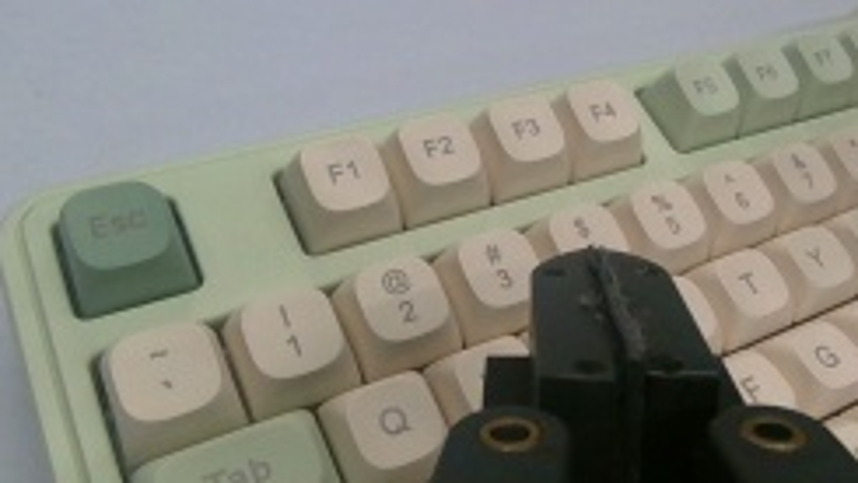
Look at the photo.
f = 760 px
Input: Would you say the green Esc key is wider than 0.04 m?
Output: no
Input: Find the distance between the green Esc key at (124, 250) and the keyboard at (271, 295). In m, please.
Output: about 0.024 m
